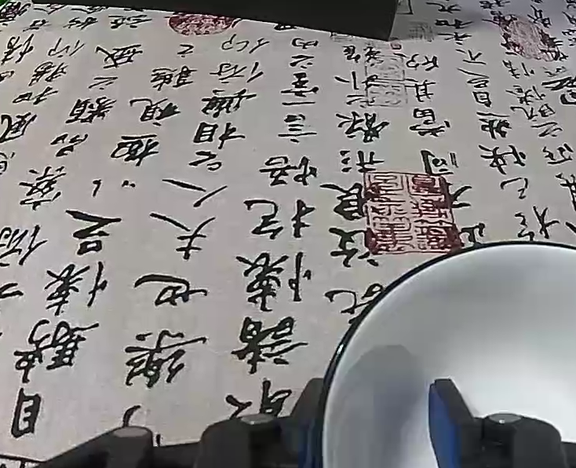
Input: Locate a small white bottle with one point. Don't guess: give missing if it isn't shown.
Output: missing
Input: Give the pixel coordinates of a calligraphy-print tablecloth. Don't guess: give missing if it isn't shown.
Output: x=112, y=199
